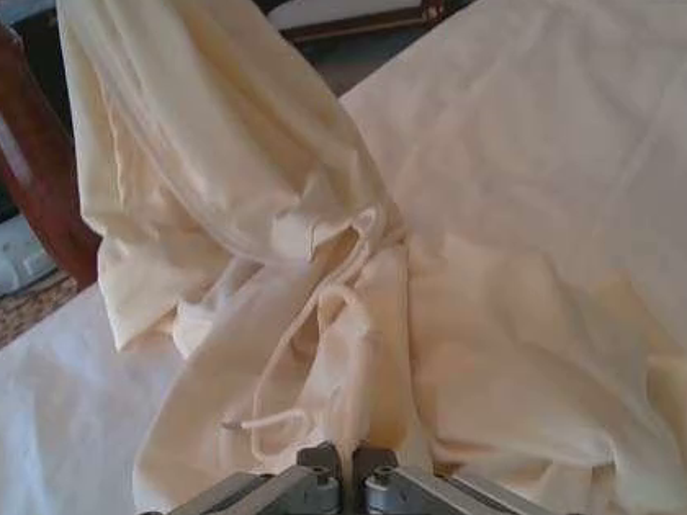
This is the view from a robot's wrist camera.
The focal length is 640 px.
how much further back is the spot at pixel [359, 22] compared to the spot at pixel [363, 193]
(Unit: mm) A rough figure will do. Digits only.
=> 2844
Guess how far the spot at pixel [7, 231] is from the lens. (Unit: mm) A rough figure will do. Digits only.
=> 2084
Which of these two is further from the camera: the spot at pixel [41, 371], the spot at pixel [437, 432]?
=> spot at pixel [41, 371]
2000 mm — is the spot at pixel [352, 5] closer than that to the camera?
=> no
